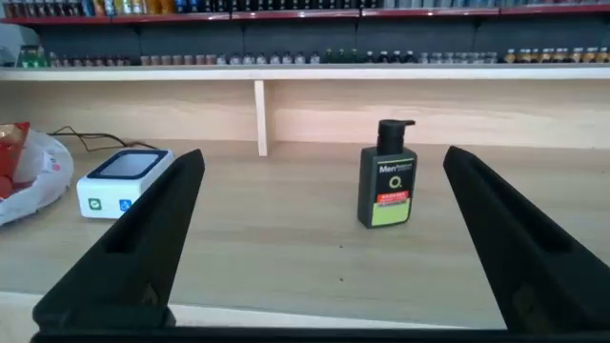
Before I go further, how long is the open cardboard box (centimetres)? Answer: no open cardboard box visible
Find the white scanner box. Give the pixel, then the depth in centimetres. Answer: (124,178), 39.4 centimetres
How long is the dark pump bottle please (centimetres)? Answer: around 12.7 centimetres
